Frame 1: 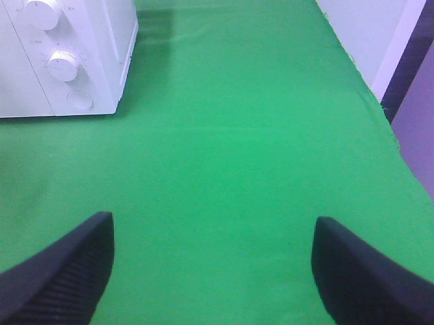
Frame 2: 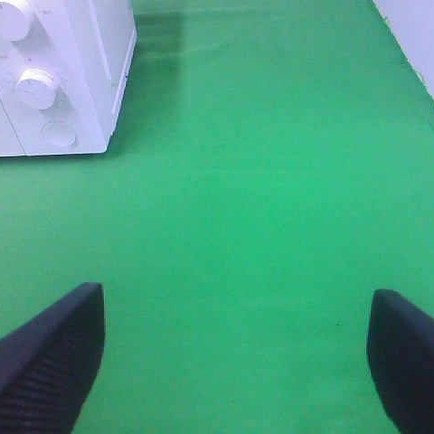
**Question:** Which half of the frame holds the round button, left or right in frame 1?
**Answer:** left

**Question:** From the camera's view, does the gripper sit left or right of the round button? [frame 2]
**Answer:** right

